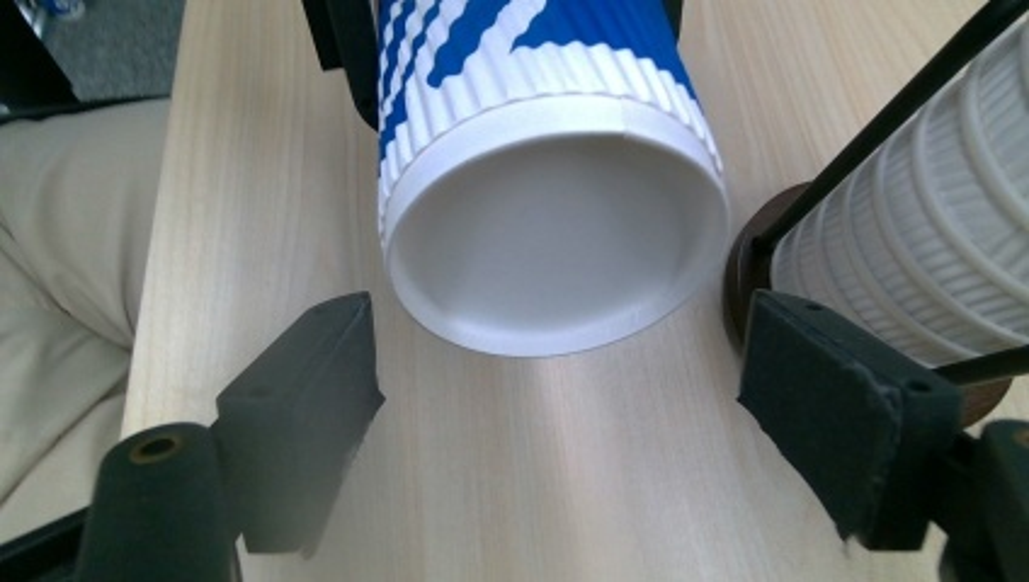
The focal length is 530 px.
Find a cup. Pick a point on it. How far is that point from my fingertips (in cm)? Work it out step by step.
Where the fingertips would meet: pixel (555, 320), depth ≈ 11.2 cm
Cup: pixel (554, 207), depth ≈ 8.4 cm
Ahead = object depth - fingertip depth = 8.4 - 11.2 = -2.8 cm
Right of the fingertips ≈ -0.2 cm
Down from the fingertips ≈ -2.0 cm
Total distance = √(ahead² + right² + down²) = √((-2.8)² + (-0.2)² + (-2.0)²) = 3.4 cm
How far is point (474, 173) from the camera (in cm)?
7.4
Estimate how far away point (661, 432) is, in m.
0.20
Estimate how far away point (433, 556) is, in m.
0.18
